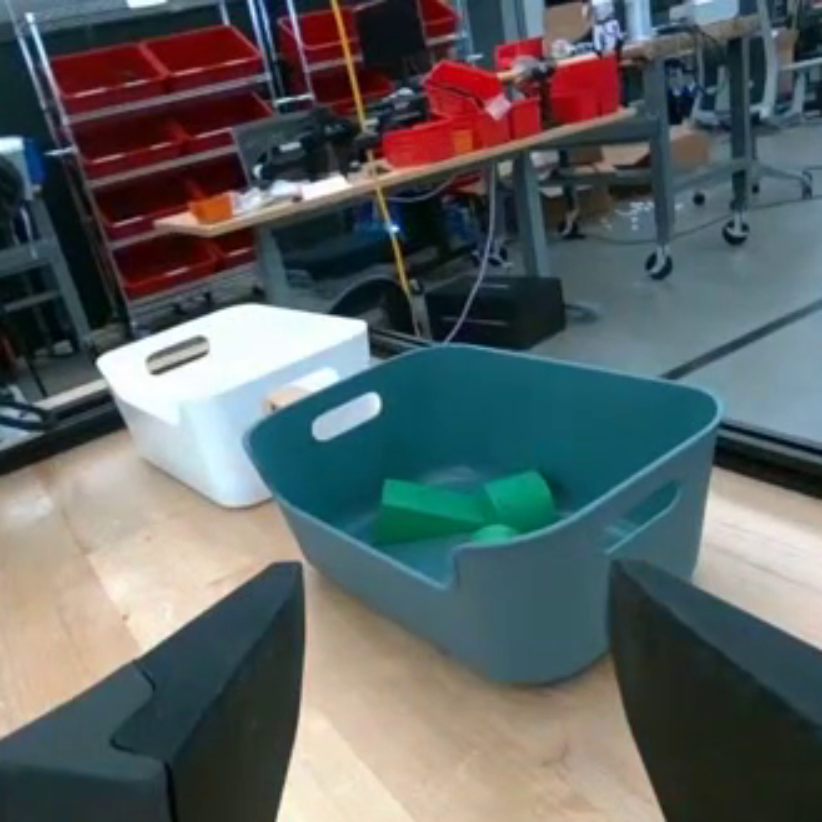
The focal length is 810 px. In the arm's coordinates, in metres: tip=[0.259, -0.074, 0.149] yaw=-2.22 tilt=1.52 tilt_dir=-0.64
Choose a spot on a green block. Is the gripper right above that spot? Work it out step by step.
Green block: at (425, 510)
Going straight down, the gripper lands: below the image
Error right in the image ≈ -0.017 m
Error up in the image ≈ 0.279 m
Image right, in the arm's axes = (cos(yaw), sin(yaw)) = (cos(-2.22), sin(-2.22)) = (-0.605, -0.797)
Image up, in the arm's axes = (-sin(yaw), cos(yaw)) = (0.797, -0.605)
Move = error right · image right + error up · image up = -0.017 · (-0.605, -0.797) + 0.279 · (0.797, -0.605) = (0.233, -0.155) m
Goal = tip + move = (0.259, -0.074) + (0.233, -0.155) = (0.492, -0.229) m
Distance to move = √(0.233² + (-0.155)²) = 0.280 m
Lined up (within 0.02 m)? 0.280 ≥ 0.02, so no
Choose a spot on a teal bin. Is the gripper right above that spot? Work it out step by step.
Teal bin: at (453, 415)
Going straight down, the gripper lands: below the image
Error right in the image ≈ 0.008 m
Error up in the image ≈ 0.339 m
Image right, in the arm's axes = (cos(yaw), sin(yaw)) = (cos(-2.22), sin(-2.22)) = (-0.605, -0.797)
Image up, in the arm's axes = (-sin(yaw), cos(yaw)) = (0.797, -0.605)
Move = error right · image right + error up · image up = 0.008 · (-0.605, -0.797) + 0.339 · (0.797, -0.605) = (0.265, -0.211) m
Goal = tip + move = (0.259, -0.074) + (0.265, -0.211) = (0.524, -0.285) m
Distance to move = √(0.265² + (-0.211)²) = 0.339 m
Lined up (within 0.02 m)? 0.339 ≥ 0.02, so no
